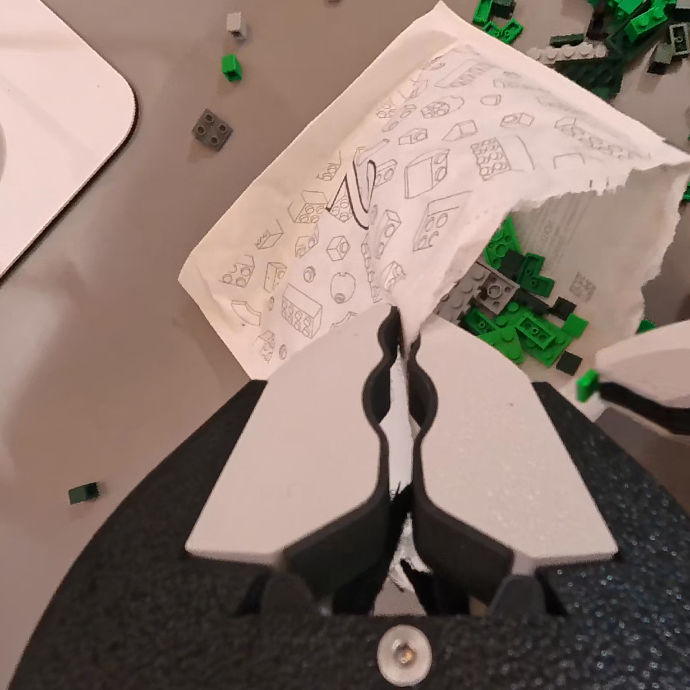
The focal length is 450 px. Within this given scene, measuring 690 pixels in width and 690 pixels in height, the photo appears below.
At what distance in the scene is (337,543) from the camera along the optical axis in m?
0.068

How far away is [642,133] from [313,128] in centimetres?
15.8

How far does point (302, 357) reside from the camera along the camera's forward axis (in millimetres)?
105

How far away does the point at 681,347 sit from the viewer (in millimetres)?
101

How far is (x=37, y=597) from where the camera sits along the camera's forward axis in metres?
0.264

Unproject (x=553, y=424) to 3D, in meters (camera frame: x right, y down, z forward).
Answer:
(0.040, 0.015, 0.081)

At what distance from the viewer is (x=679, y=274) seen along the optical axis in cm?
19.5

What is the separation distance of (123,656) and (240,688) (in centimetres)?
1.7

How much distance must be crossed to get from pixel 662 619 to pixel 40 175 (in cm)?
34.6

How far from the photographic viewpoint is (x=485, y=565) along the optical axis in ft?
0.215

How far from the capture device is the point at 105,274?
0.275 m

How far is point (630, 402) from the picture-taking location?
0.123m

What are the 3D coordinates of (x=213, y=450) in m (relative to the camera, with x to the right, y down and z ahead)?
(-0.022, 0.019, 0.083)

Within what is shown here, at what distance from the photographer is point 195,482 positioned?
7.7cm

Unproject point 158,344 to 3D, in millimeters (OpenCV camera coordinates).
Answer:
(-99, 0, 262)

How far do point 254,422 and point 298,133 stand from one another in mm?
211
